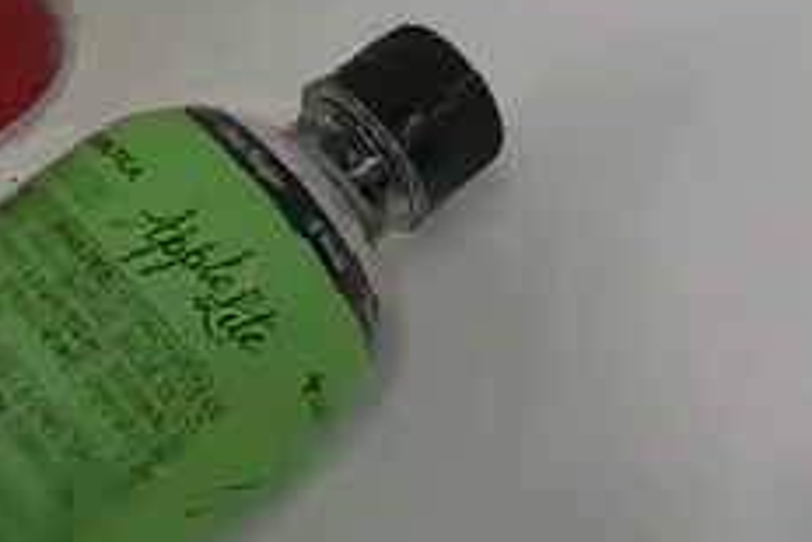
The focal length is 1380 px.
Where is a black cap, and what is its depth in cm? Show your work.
Position in the image: (439, 110)
Edges: (365, 49), (482, 170)
Apparent span = sqrt((482 - 365)^2 + (170 - 49)^2) = 168 px
True span ≈ 3.0 cm
Depth = focal length * true span / apparent span = 1380 * 3.0 / 168 = 24.6 cm
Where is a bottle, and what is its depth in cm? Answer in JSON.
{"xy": [61, 414], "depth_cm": 19.4}
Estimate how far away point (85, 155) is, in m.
0.22
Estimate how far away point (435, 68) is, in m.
0.24
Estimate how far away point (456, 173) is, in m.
0.24
